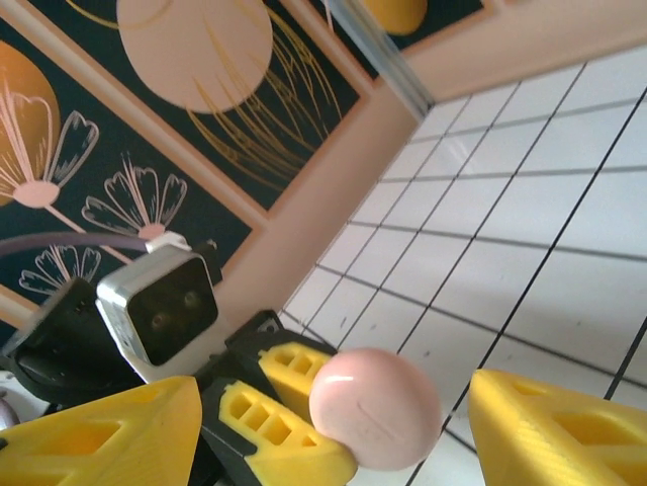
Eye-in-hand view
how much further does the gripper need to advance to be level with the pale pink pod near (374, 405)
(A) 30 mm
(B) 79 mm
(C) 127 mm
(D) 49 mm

(A) 30 mm

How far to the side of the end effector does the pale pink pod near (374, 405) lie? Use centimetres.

1.5 cm right

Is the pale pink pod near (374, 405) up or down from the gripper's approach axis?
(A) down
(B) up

(A) down

